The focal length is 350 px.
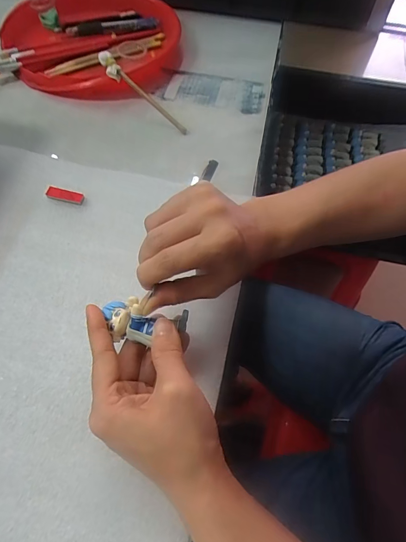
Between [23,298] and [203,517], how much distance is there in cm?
21.8

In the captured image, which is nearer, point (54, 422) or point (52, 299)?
point (54, 422)

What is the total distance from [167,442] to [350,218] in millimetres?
220

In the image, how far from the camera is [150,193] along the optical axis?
36.5 centimetres

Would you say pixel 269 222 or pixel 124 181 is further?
pixel 124 181

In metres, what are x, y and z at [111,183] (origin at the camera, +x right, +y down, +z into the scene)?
(-0.098, -0.093, 0.374)

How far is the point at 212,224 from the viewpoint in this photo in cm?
22.2

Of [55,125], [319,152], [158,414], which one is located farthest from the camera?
[319,152]

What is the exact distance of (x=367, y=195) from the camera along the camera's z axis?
0.945 ft

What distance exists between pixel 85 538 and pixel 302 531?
0.256 m

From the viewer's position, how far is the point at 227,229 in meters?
0.222

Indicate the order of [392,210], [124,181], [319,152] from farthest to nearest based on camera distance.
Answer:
1. [319,152]
2. [124,181]
3. [392,210]

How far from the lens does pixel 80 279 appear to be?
31.0cm

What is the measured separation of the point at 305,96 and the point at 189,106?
17.86 inches

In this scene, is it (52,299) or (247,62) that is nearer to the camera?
(52,299)

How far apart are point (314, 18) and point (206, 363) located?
64.4 centimetres

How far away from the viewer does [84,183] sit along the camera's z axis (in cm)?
37.1

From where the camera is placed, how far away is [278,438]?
1.850 ft

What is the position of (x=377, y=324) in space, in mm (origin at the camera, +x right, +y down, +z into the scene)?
(244, 75, 496)

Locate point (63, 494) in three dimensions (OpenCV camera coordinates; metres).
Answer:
(-0.090, 0.143, 0.226)

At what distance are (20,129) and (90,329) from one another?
0.329 metres

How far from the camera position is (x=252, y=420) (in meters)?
0.639

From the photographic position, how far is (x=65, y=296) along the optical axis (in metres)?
0.301
